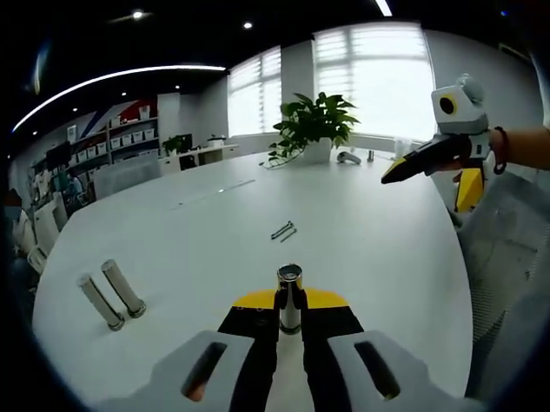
Weighing the point at (267, 172) against the point at (275, 86) for camera distance, the nearer is the point at (267, 172).
Of the two, the point at (174, 129) and the point at (373, 124), the farther is the point at (174, 129).
The distance from the camera to the point at (321, 242) is 10.0 inches.
Between the point at (358, 206) and the point at (135, 267), the one closer to the camera is the point at (135, 267).
A string stretched from the point at (275, 86) to the point at (321, 242) would measure 133.5 inches.
